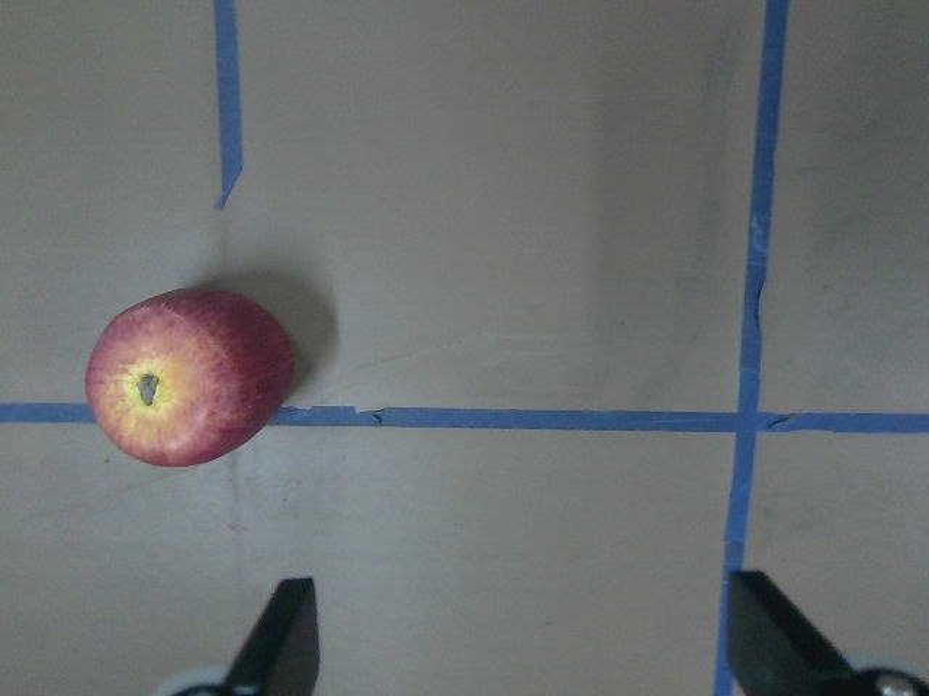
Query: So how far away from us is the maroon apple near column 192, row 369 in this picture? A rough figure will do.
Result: Around 26 cm.
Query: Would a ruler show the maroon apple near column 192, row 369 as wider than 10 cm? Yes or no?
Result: No.
